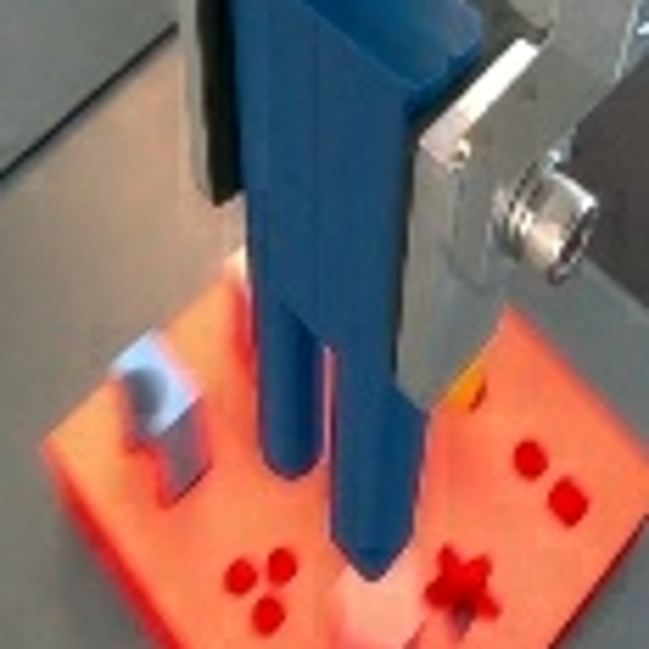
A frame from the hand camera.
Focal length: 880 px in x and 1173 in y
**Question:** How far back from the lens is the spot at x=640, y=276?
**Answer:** The camera sees the spot at x=640, y=276 at a depth of 22.1 in.

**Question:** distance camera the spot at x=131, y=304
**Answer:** Along the camera's viewing axis, the spot at x=131, y=304 is 21.6 in out.

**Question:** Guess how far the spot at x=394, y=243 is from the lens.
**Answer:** From where the picture was taken, the spot at x=394, y=243 is about 4.9 in away.

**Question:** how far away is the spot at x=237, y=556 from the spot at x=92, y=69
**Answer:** Measured in 3D, the distance from the spot at x=92, y=69 to the spot at x=237, y=556 is 12.7 in.

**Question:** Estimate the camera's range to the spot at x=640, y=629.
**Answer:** The photo places the spot at x=640, y=629 at a depth of 18.5 in.

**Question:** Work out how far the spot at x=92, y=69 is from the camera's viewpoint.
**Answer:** The depth of the spot at x=92, y=69 is 24.5 in.

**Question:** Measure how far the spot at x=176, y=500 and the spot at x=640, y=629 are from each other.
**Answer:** The distance of the spot at x=176, y=500 from the spot at x=640, y=629 is about 10.1 in.

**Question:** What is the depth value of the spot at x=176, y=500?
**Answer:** The spot at x=176, y=500 appears at a camera distance of 17.1 in.

